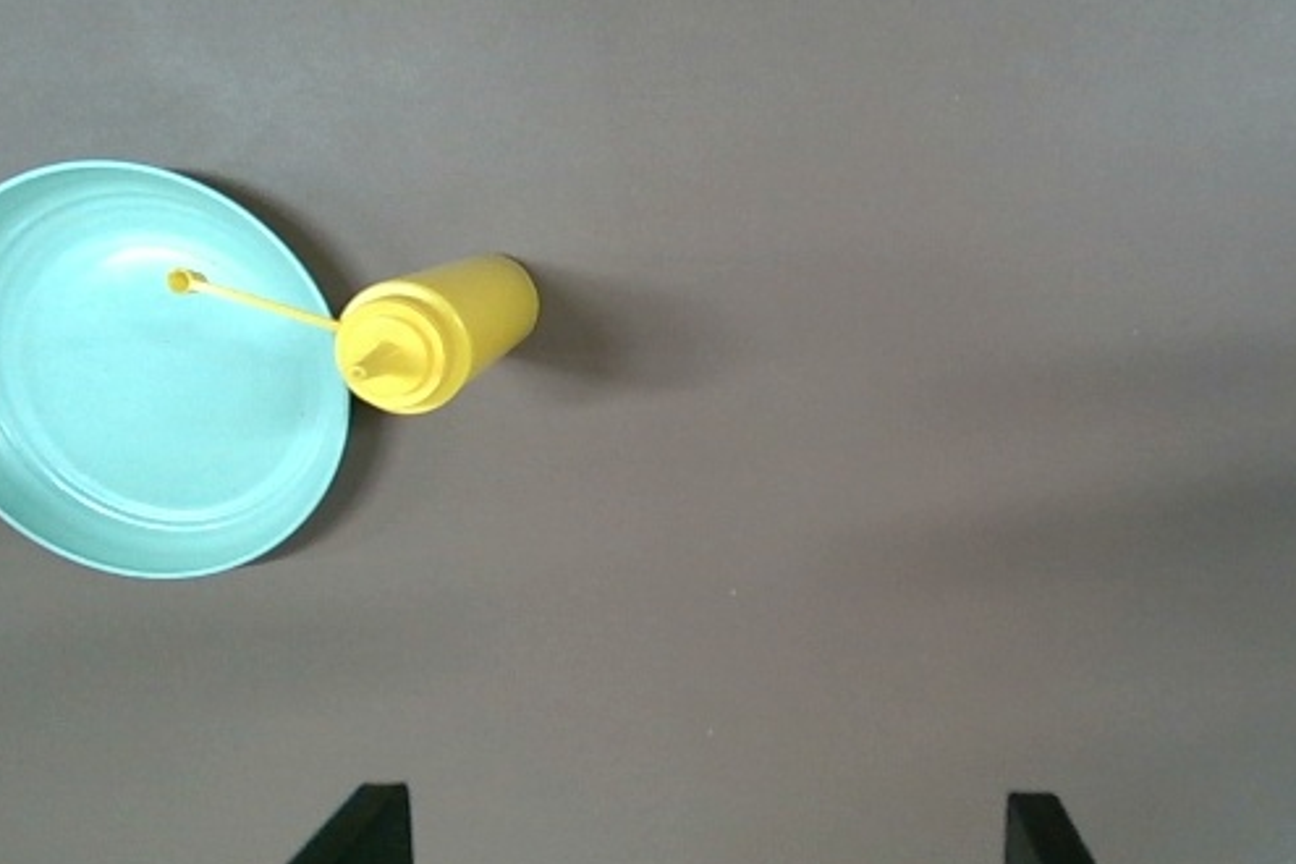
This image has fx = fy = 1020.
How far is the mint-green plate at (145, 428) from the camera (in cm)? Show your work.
True span ≈ 19.6 cm
Opposite edges: (144, 168), (144, 577)
Span in pixels = 577 − 168 = 409 px
Distance from the camera = focal length × true span / span in pixels = 1020 × 19.6 / 409 = 48.9 cm
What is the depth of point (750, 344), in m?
0.498
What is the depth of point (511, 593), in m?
0.528
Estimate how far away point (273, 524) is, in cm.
49.4
